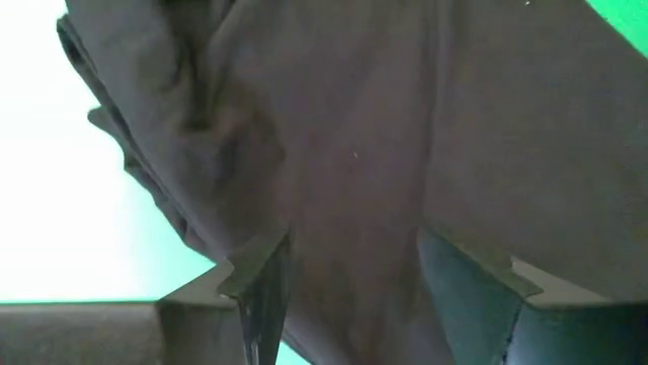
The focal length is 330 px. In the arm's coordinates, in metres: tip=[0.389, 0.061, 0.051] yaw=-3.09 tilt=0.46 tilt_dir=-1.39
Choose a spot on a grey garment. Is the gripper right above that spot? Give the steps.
Grey garment: pixel (345, 120)
Spot straight below the gripper: (354, 234)
Error right in the image ≈ -0.003 m
Error up in the image ≈ 0.049 m
Image right, in the arm's axes = (cos(yaw), sin(yaw)) = (cos(-3.09), sin(-3.09)) = (-0.999, -0.052)
Image up, in the arm's axes = (-sin(yaw), cos(yaw)) = (0.052, -0.999)
Move = error right × image right + error up × image up = -0.003 × (-0.999, -0.052) + 0.049 × (0.052, -0.999) = (0.006, -0.049) m
Goal = tip + move = (0.389, 0.061) + (0.006, -0.049) = (0.395, 0.012) m
Distance to move = √(0.006² + (-0.049)²) = 0.049 m
Lined up (within 0.02 m)? 0.049 ≥ 0.02, so no
